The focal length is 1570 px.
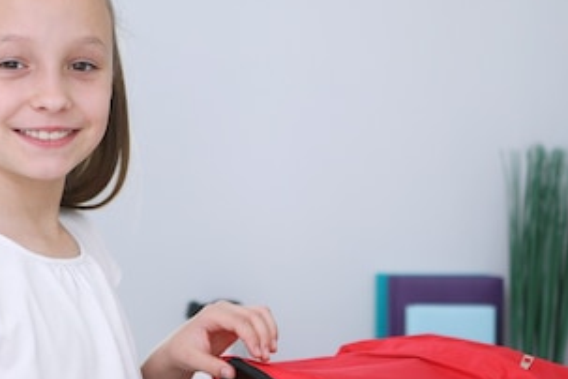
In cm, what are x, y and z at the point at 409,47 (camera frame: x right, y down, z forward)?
(18, -20, 223)

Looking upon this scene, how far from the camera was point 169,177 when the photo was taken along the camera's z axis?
216 centimetres

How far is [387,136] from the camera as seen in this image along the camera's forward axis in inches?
87.5

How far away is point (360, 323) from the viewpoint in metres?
2.21

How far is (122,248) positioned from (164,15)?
1.06 ft

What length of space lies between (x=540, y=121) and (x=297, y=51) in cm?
37

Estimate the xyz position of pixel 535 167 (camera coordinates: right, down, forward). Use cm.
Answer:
(36, -3, 221)

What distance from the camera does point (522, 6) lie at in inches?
88.8

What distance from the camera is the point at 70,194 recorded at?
4.88 feet

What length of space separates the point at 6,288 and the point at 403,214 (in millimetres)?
1028

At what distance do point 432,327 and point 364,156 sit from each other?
0.85ft

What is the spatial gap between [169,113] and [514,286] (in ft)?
1.76

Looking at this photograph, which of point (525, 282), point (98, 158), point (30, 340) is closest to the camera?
point (30, 340)

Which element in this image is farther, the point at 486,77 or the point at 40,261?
the point at 486,77

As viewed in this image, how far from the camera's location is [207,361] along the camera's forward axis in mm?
1392

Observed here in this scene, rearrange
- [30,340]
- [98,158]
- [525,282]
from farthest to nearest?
[525,282], [98,158], [30,340]

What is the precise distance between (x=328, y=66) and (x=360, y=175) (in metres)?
0.16

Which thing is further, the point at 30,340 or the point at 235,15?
the point at 235,15

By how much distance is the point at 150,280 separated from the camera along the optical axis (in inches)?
84.7

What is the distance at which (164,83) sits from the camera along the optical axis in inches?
85.0

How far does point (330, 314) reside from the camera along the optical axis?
2.21 meters

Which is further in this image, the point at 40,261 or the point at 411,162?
the point at 411,162

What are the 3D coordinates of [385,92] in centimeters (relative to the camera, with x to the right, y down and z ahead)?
(14, -14, 222)
